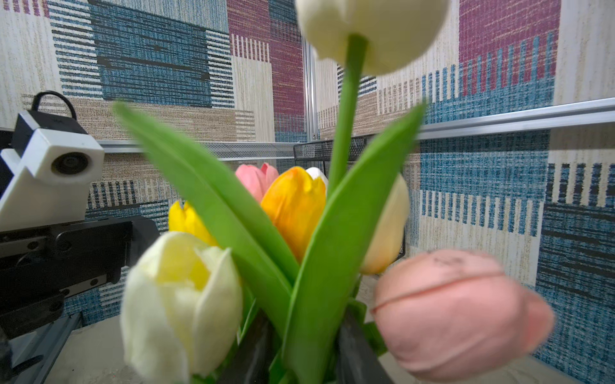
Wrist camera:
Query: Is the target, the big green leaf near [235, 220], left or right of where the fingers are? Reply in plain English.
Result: Relative to my fingers, the big green leaf near [235, 220] is on my left.
